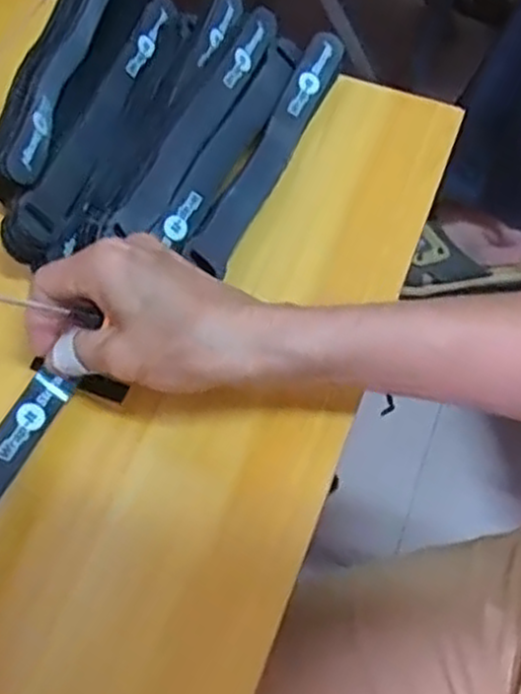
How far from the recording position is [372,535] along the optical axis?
840 mm

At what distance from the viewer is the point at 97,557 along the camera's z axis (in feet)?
1.379

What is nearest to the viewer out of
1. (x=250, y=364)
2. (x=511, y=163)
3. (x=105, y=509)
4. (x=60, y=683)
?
(x=250, y=364)

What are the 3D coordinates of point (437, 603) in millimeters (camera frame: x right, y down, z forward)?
(103, 149, 453)

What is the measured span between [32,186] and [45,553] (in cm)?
19.5

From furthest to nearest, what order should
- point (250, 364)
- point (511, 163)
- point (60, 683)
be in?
1. point (511, 163)
2. point (60, 683)
3. point (250, 364)

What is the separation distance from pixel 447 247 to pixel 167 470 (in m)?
0.610

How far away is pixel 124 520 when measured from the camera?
0.426 meters

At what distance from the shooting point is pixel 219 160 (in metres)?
0.430

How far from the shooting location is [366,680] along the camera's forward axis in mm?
451

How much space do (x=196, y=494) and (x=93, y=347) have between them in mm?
110

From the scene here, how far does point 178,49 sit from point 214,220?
133 millimetres

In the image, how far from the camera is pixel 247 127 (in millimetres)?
444

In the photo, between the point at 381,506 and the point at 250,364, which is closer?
the point at 250,364

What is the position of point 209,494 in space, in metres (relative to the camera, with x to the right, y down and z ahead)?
(-0.027, 0.079, 0.420)

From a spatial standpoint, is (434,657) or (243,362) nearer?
(243,362)

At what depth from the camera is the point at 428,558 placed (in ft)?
1.588

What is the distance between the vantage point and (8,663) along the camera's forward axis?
393 millimetres

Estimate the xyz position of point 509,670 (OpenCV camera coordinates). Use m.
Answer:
(0.138, 0.179, 0.431)

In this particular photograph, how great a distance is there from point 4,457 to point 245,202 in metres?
0.182

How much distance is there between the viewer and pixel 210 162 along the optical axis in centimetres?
42.6

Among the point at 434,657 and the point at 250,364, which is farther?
the point at 434,657
